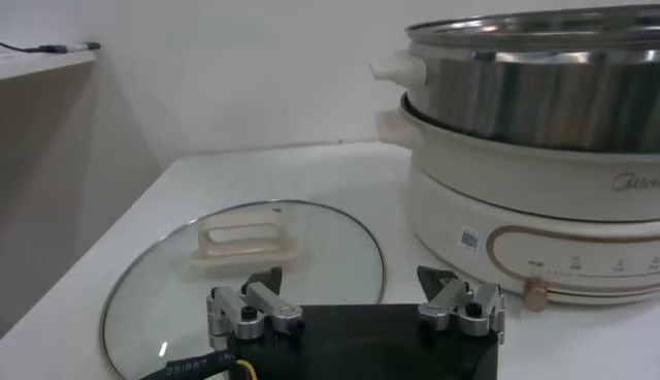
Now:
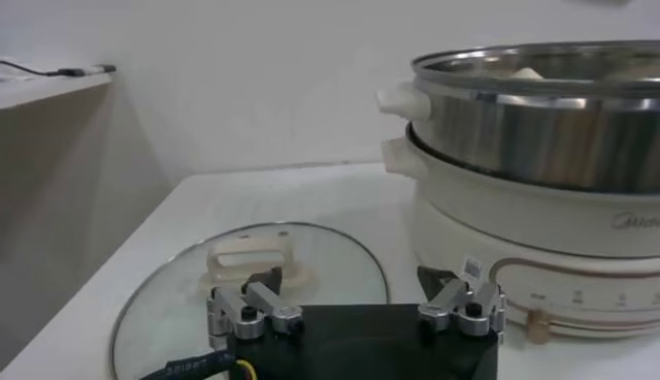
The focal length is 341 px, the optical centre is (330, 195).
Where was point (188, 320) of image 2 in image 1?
[180, 297]
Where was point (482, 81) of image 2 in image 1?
[480, 38]
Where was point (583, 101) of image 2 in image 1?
[585, 55]
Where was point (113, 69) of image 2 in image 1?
[98, 47]
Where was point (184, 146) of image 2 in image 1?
[174, 126]
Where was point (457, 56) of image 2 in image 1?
[453, 25]
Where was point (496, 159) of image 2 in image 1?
[494, 122]
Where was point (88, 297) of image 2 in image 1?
[78, 277]
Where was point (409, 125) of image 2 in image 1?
[405, 95]
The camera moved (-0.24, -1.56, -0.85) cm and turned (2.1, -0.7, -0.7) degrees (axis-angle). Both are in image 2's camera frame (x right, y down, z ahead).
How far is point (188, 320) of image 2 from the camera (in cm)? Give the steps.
In image 1: (180, 297)
Lens distortion: small
Without the rotation = (180, 297) rotated by (-2.1, 0.7, 0.7) degrees = (182, 308)
Parallax in y = 308 - 320 = -12 px
Pixels from centre = 308 - 195 = 113 px
Depth = (focal length * move down - pixels from centre * move ahead) / parallax = (341 * (-1.56) - 113 * (-0.85)) / (-12) = (-531.96 - (-96.05)) / (-12) = -435.91 / (-12) = 36.3 cm
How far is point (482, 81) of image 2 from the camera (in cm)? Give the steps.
In image 1: (480, 38)
Lens distortion: small
Without the rotation = (480, 38) rotated by (-2.1, 0.7, 0.7) degrees = (484, 54)
Parallax in y = 54 - 81 = -27 px
Pixels from centre = 54 - 195 = -141 px
Depth = (focal length * move down - pixels from centre * move ahead) / parallax = (341 * (-1.56) - (-141) * (-0.85)) / (-27) = (-531.96 - 119.85) / (-27) = -651.81 / (-27) = 24.1 cm
